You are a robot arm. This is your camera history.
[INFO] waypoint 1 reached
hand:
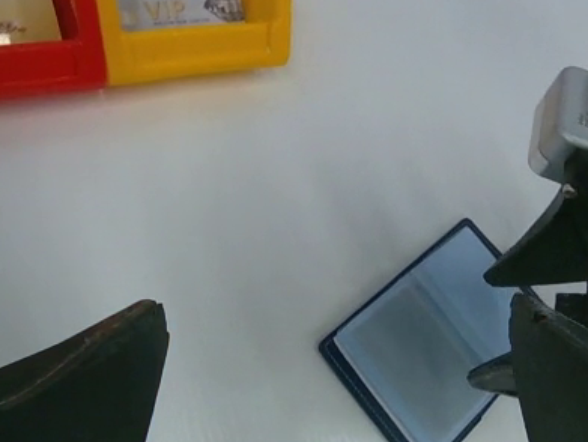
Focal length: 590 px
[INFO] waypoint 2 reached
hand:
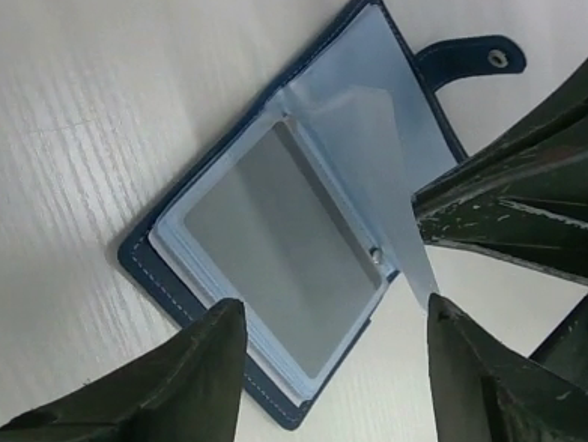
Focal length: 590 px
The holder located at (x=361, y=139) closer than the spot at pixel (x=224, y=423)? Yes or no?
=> No.
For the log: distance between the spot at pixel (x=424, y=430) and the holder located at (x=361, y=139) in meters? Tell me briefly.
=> The distance is about 0.163 m.
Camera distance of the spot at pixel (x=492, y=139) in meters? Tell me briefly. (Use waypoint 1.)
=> 0.464 m.
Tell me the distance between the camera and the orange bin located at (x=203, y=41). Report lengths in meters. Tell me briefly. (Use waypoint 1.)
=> About 0.368 m.
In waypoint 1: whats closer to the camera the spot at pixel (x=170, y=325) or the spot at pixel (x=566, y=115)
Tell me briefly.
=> The spot at pixel (x=566, y=115) is closest.
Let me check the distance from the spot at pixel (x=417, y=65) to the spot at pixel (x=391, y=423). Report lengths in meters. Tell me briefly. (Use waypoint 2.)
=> They're about 0.168 m apart.
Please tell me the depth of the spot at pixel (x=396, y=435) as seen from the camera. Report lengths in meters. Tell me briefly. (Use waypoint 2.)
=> Roughly 0.278 m from the viewpoint.
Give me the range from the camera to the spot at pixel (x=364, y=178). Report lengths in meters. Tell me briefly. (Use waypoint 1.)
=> I'd estimate 0.413 m.
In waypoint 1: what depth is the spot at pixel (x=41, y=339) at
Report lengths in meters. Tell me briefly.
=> 0.313 m from the camera.
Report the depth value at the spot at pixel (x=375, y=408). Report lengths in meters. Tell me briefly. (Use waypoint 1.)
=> Approximately 0.345 m.
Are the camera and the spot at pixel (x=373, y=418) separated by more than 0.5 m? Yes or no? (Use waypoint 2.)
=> No.
